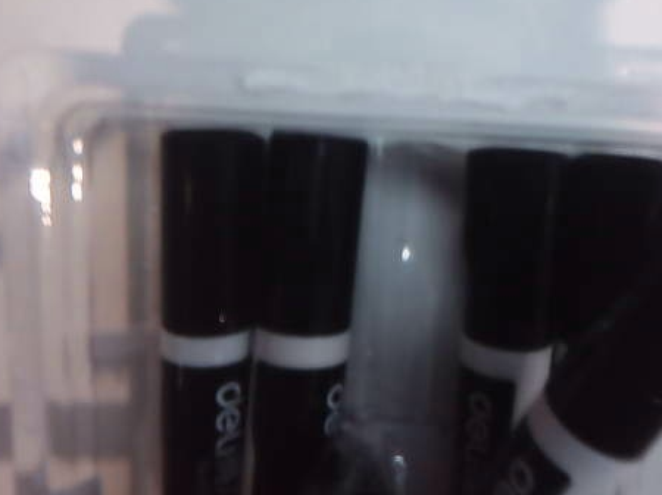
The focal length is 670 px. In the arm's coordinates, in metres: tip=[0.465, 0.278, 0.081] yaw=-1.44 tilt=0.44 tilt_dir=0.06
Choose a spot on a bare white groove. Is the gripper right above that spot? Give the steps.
Bare white groove: pixel (406, 276)
Going straight down, the gripper lands at: (360, 387)
Error right in the image ≈ 0.009 m
Error up in the image ≈ 0.021 m
Image right, in the arm's axes = (cos(yaw), sin(yaw)) = (cos(-1.44), sin(-1.44)) = (0.130, -0.991)
Image up, in the arm's axes = (-sin(yaw), cos(yaw)) = (0.991, 0.130)
Move = error right × image right + error up × image up = 0.009 × (0.130, -0.991) + 0.021 × (0.991, 0.130) = (0.022, -0.006) m
New position = tip + move = (0.465, 0.278) + (0.022, -0.006) = (0.487, 0.272) m
Length of the move = √(0.022² + (-0.006)²) = 0.023 m
Lined up (within 0.02 m)? 0.023 ≥ 0.02, so no
